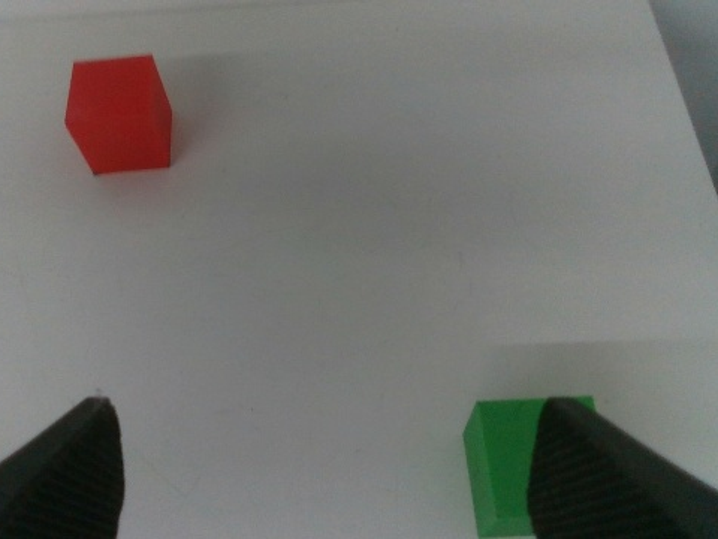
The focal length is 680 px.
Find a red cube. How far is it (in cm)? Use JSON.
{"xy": [118, 114], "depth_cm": 40.3}
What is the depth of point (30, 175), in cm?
44.7
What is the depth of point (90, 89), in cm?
41.1
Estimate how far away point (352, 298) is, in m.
0.386
